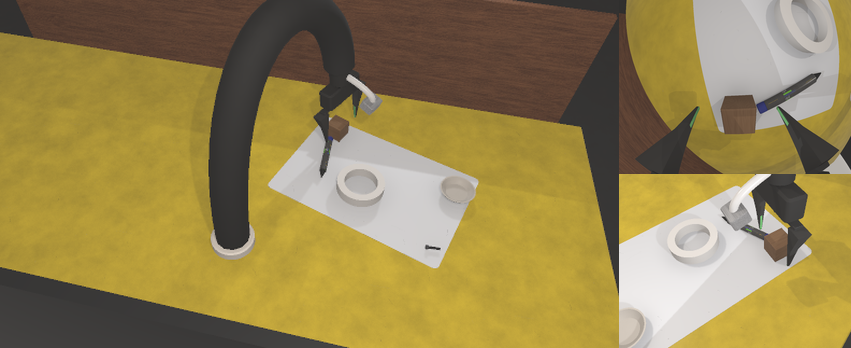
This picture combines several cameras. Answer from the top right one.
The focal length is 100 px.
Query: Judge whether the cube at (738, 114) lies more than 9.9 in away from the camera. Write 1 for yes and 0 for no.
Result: 0
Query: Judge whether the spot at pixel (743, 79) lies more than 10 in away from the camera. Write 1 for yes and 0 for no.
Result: 0
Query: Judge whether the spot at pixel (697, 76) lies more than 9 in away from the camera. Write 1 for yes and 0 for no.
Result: 0
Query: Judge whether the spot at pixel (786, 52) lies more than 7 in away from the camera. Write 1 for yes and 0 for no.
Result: 0
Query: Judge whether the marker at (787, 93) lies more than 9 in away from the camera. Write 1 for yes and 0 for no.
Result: 0
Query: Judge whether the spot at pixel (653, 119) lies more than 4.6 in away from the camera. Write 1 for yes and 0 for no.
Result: 1
